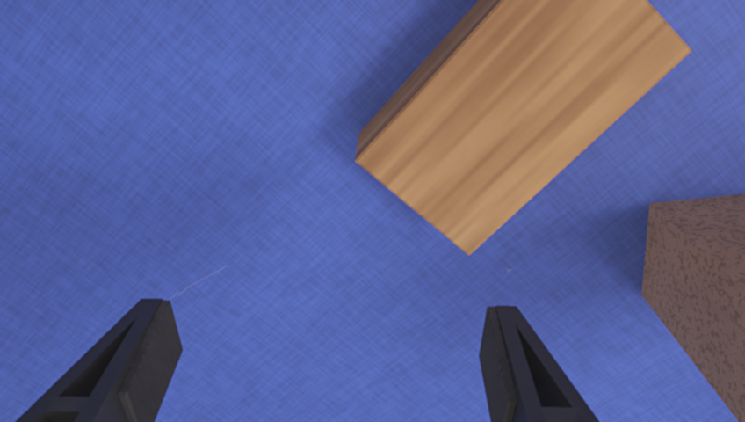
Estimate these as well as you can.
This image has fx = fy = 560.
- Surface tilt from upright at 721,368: 0 degrees
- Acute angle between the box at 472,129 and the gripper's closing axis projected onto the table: 50 degrees
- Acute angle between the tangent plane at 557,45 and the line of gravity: 90 degrees
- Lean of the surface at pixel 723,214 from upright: 0 degrees
